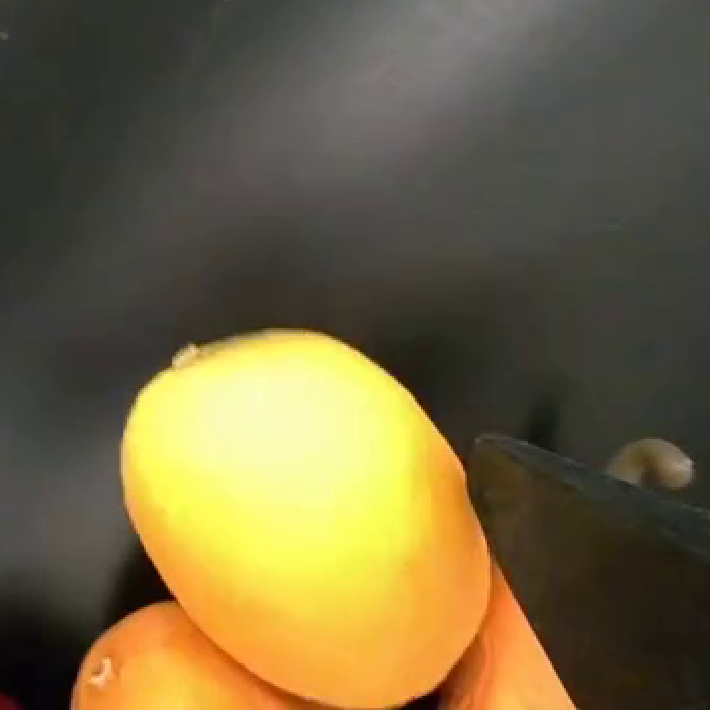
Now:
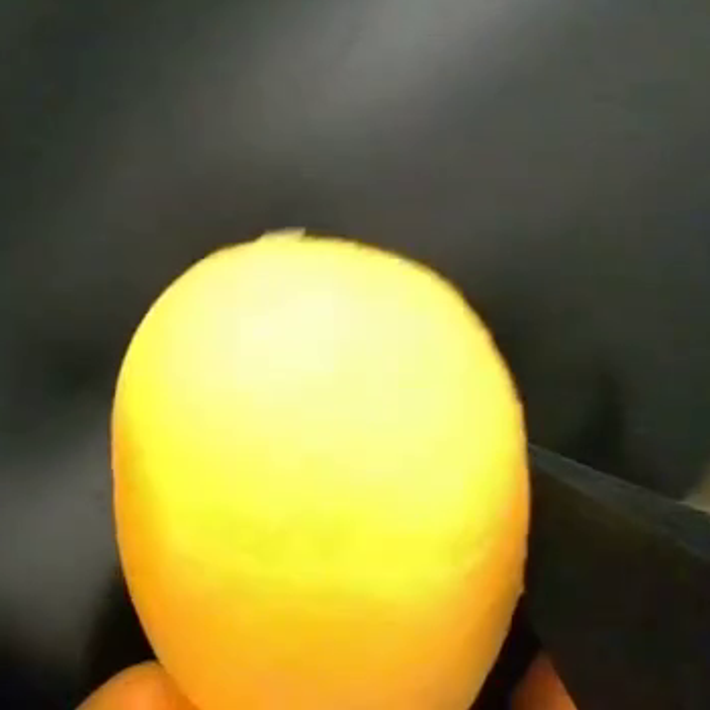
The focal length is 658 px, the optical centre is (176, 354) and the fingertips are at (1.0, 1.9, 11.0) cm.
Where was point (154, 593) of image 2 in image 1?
[163, 561]
